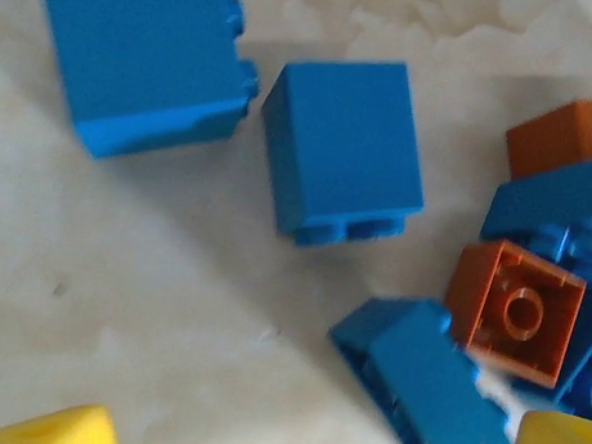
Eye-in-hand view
<question>Please tell me the depth of the loose bricks at (344, 149) as seen from the camera. Report lengths in millimetres. A rough figure will do. Just the number.</question>
<answer>122</answer>
<question>Please tell me the depth of pixel (524, 335) as seen from the camera. Report lengths in millimetres. A rough figure will do. Just the number.</question>
<answer>139</answer>
<question>Please tell me the depth of pixel (131, 138) as seen from the camera. Report lengths in millimetres. A rough figure will do. Just the number.</question>
<answer>127</answer>
<question>Please tell me the depth of pixel (48, 308) as seen from the camera. Report lengths in millimetres. A rough figure will do. Just the number.</question>
<answer>132</answer>
